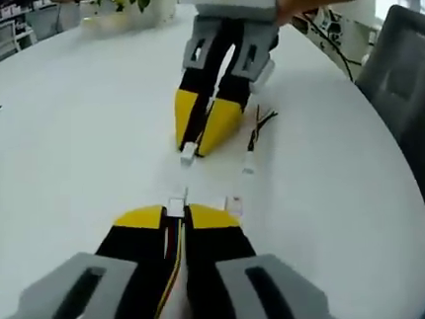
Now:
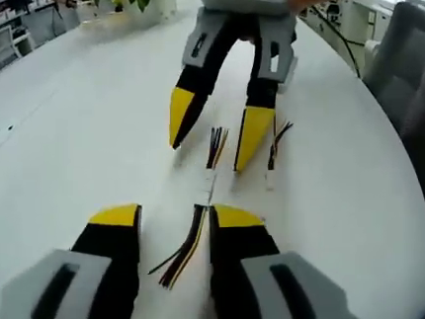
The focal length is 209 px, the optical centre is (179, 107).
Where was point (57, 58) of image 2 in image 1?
[56, 52]
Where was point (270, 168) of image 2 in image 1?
[249, 150]
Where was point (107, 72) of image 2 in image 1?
[101, 64]
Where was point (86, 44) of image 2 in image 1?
[86, 40]
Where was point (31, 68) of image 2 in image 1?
[30, 59]
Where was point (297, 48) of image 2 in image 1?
[290, 53]
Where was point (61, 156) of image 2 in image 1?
[44, 132]
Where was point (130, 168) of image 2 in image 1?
[108, 144]
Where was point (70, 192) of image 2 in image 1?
[46, 162]
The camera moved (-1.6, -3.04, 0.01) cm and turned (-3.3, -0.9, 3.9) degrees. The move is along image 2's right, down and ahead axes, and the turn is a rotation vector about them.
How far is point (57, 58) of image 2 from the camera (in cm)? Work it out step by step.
In image 1: (56, 52)
Lens distortion: too large to triangulate
Estimated depth ≈ 56.9 cm
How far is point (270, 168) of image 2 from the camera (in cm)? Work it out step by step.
In image 1: (249, 150)
Lens distortion: too large to triangulate
Estimated depth ≈ 16.9 cm
